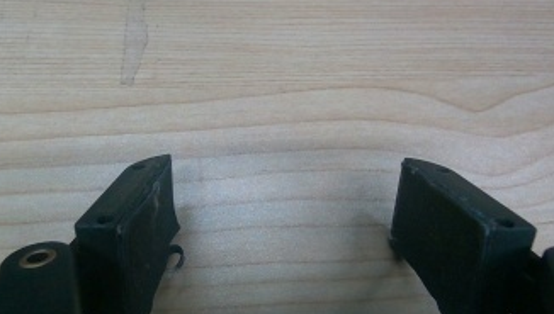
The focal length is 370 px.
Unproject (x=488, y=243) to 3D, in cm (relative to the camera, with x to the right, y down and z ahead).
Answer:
(3.7, 1.5, 6.6)

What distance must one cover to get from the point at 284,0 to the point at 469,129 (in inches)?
3.36

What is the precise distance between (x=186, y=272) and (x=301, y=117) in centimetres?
6.1

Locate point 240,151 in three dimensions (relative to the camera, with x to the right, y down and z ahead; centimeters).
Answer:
(-1.2, -0.2, 11.5)

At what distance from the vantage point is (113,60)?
130 millimetres

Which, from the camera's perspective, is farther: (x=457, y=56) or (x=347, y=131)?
(x=457, y=56)

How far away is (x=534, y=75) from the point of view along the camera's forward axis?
14.1 centimetres

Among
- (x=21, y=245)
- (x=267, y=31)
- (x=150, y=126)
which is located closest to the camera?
(x=21, y=245)

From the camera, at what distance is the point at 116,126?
116 mm

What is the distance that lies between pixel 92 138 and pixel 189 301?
0.198ft

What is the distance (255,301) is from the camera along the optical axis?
0.307 ft

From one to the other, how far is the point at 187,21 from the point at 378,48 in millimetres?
73

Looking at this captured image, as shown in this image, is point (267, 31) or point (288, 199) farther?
point (267, 31)

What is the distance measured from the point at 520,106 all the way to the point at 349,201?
2.89 inches

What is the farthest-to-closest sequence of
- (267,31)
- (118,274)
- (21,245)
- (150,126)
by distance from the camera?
(267,31)
(150,126)
(21,245)
(118,274)

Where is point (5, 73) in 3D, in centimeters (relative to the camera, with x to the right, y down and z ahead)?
(-9.5, -2.9, 12.3)

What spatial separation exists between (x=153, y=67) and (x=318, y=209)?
7.7 centimetres

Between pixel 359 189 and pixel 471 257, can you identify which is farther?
pixel 359 189

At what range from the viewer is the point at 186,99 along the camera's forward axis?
0.124 m

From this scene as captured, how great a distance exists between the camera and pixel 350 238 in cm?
10.4

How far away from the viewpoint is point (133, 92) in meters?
0.123

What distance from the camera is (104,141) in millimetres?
113

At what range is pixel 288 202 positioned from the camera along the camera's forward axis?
10.8cm
